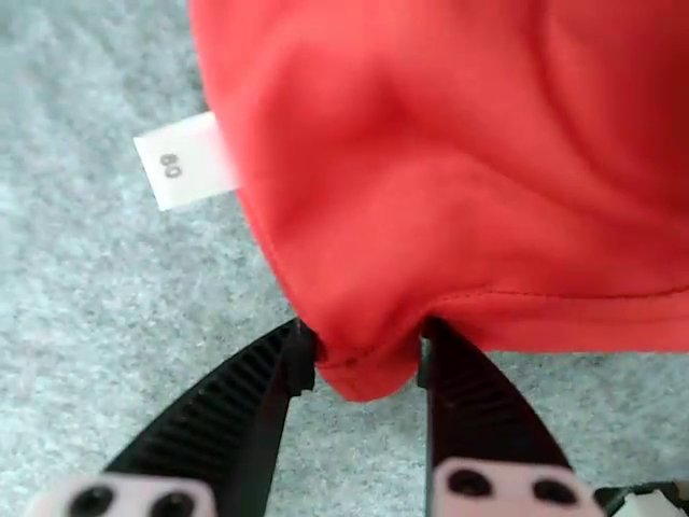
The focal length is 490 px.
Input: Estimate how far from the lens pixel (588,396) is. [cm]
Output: About 12.3 cm from the camera.
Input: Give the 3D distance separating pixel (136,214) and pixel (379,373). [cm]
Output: Roughly 6.5 cm in a straight line.
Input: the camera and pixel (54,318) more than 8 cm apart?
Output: yes
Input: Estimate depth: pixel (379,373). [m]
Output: Around 0.116 m.
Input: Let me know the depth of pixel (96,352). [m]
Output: I'd say 0.126 m.
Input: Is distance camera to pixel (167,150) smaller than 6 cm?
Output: no
